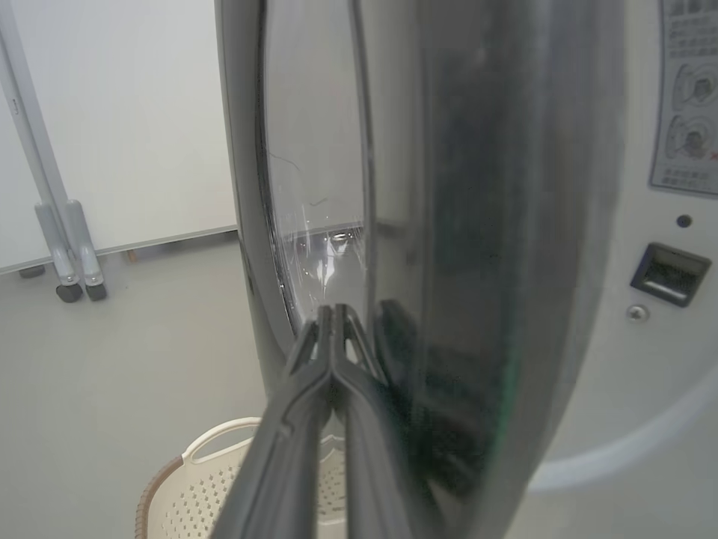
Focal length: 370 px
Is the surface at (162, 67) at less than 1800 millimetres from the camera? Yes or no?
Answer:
Yes
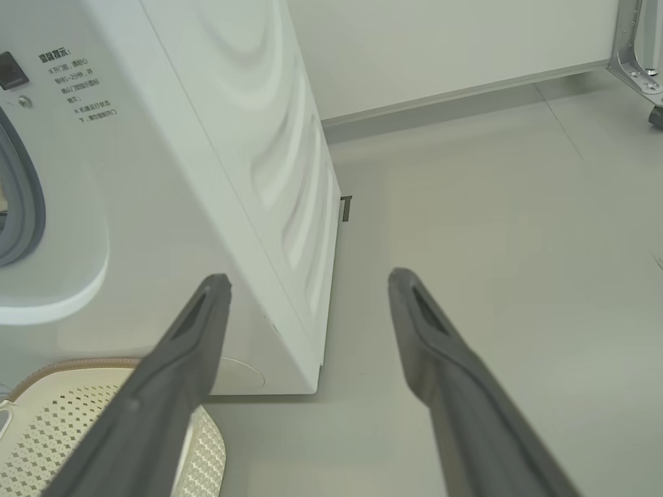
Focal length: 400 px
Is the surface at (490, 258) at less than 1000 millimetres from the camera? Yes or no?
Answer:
Yes
